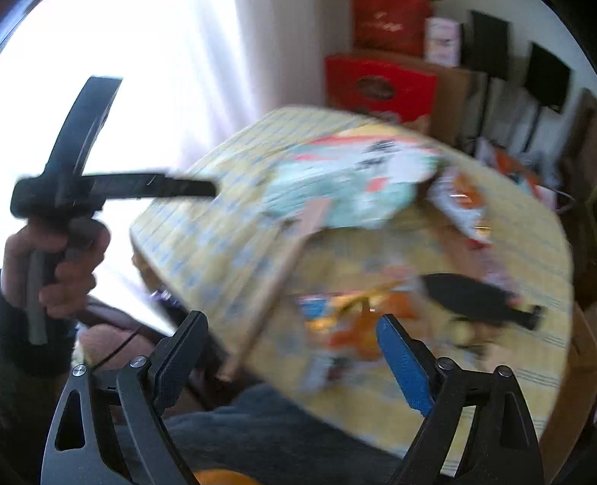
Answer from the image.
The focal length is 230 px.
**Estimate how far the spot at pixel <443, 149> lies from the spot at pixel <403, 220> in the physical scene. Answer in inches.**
7.4 in

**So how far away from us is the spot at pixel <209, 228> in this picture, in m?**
0.252 m

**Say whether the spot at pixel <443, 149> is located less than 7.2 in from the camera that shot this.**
no

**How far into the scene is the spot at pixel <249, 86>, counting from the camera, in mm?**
412 mm

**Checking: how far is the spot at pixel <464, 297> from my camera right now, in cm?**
15.8 cm

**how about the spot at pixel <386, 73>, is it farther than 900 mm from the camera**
no

